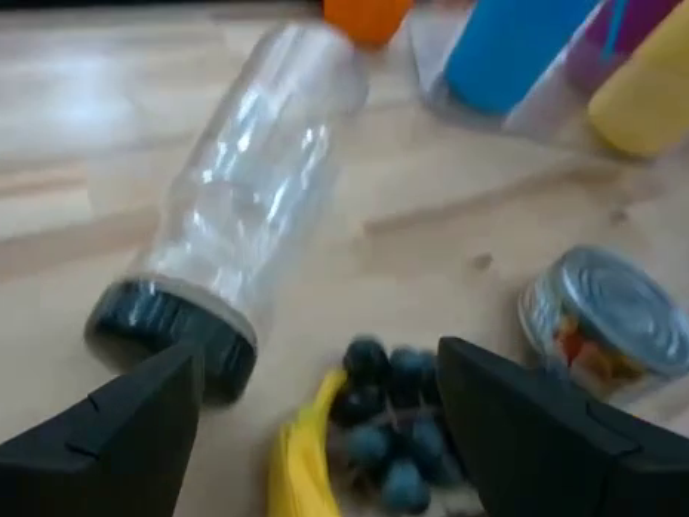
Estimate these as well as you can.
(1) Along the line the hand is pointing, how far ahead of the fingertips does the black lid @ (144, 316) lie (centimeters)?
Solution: 5.6
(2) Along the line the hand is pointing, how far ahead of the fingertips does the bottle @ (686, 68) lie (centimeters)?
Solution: 27.1
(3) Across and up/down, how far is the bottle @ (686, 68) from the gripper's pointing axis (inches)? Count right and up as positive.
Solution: (10.9, 3.0)
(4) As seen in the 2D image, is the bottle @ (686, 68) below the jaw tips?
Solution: no
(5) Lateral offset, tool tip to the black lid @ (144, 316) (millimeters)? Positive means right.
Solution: -58
